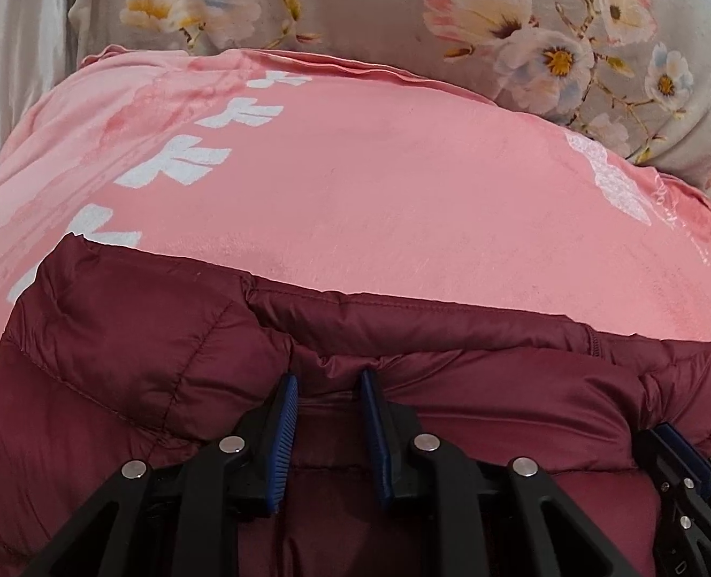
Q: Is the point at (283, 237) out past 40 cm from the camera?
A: No
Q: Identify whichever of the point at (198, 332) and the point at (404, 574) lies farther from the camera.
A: The point at (198, 332)
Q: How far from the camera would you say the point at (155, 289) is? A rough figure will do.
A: 11 cm
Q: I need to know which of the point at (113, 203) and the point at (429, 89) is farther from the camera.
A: The point at (429, 89)
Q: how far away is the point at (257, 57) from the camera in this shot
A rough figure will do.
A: 47 cm
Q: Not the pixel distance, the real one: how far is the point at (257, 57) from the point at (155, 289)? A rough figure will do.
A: 56 cm
